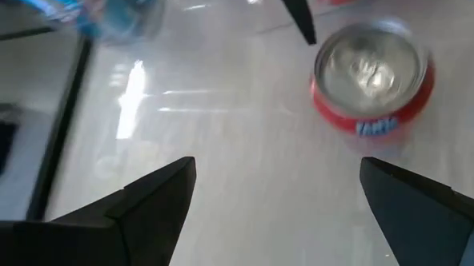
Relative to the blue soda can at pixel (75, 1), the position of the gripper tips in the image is lower.
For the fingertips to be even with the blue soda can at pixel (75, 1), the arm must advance 0.269 meters.
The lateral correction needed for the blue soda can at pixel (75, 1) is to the left.
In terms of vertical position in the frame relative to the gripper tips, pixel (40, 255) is further down.
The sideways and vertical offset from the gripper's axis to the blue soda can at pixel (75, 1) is 0.248 meters to the left and 0.092 meters up.
